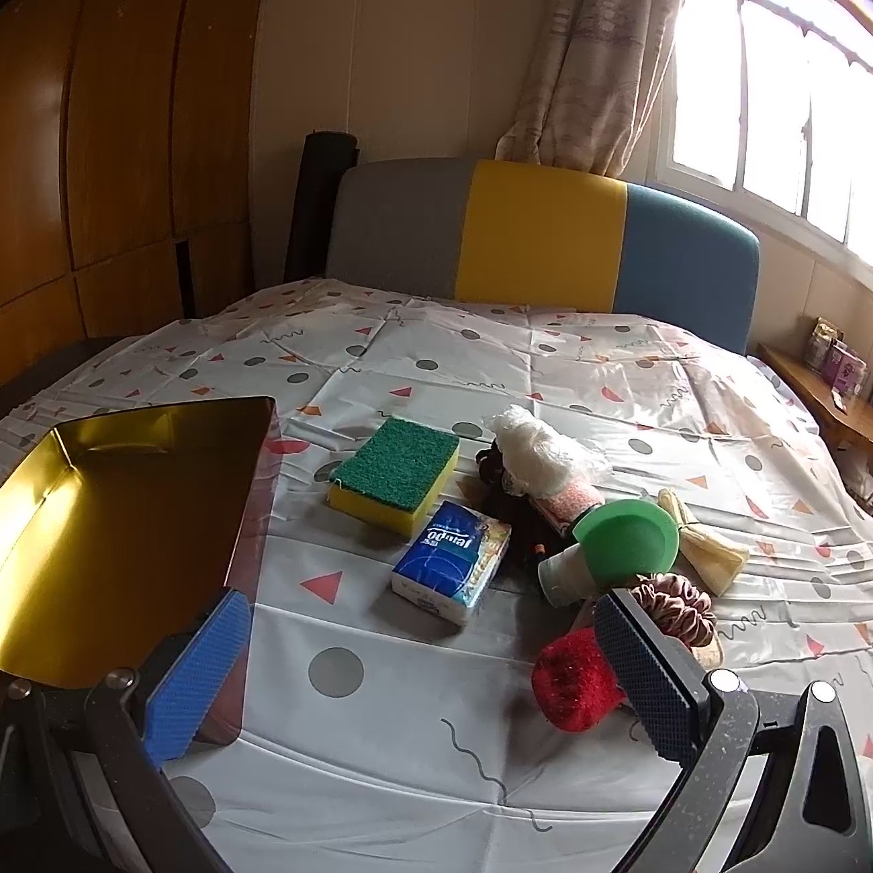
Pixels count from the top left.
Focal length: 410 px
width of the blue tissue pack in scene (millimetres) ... 54
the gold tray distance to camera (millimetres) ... 271
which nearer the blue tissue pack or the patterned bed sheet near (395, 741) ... patterned bed sheet
